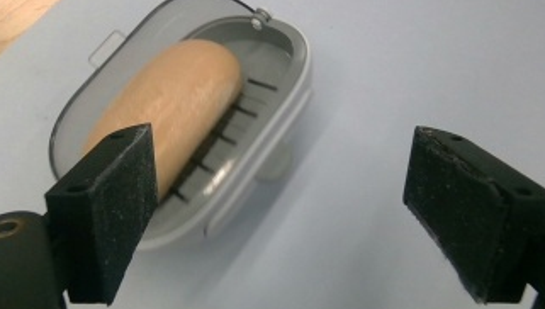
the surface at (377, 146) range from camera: 21.9 cm
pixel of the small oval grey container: (275, 121)
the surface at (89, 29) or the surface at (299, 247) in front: The surface at (299, 247)
